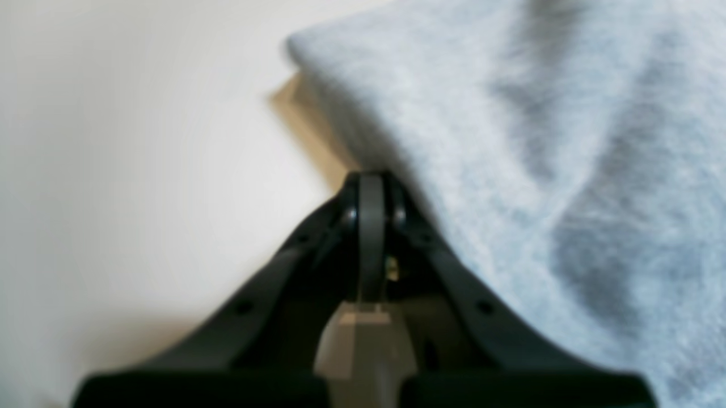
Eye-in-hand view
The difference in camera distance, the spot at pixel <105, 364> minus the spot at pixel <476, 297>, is 7.7 cm.
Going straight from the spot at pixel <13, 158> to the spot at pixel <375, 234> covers 18.6 cm.
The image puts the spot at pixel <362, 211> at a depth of 9.8 cm.
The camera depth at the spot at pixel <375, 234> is 9.7 cm.
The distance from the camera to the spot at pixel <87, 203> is 15.0 cm.
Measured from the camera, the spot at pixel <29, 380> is 14.3 cm away.
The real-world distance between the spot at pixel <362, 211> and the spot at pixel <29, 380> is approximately 18.7 cm.
